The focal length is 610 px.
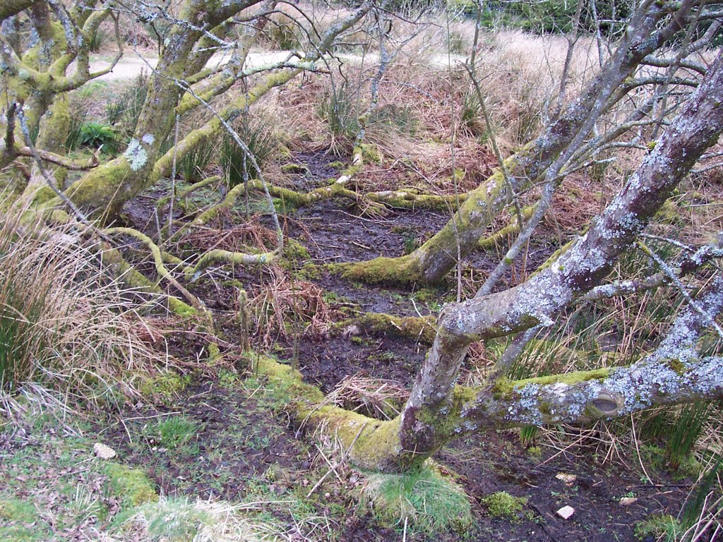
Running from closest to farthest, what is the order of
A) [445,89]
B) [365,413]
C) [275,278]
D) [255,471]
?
[255,471]
[365,413]
[275,278]
[445,89]

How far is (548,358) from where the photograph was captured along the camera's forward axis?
3.04 metres

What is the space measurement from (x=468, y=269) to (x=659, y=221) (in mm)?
1960

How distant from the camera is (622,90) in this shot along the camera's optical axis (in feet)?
9.82

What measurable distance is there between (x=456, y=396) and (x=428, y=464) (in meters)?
0.45

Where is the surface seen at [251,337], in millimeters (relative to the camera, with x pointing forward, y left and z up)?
(3420, 619, -376)

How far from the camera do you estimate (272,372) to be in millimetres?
3086

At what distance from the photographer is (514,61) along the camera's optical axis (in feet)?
29.8

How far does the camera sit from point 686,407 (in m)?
2.66

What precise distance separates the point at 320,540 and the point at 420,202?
3.87m

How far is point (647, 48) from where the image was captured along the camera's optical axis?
2.81m

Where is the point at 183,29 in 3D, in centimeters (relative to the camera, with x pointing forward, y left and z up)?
(335, 98, 133)

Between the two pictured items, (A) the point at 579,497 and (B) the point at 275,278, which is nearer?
(A) the point at 579,497

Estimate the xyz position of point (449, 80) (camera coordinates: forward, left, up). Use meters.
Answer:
(7.04, -1.02, 2.22)

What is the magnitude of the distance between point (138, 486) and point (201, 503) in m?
0.26

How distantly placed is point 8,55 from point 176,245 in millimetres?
1363

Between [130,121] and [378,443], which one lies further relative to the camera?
[130,121]

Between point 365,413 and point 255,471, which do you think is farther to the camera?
point 365,413

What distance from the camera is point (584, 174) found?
6.55 meters

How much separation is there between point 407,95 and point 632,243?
22.2 ft

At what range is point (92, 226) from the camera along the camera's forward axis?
3.24m

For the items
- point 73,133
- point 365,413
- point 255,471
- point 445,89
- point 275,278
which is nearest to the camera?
point 255,471

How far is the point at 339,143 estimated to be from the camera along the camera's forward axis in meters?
6.72
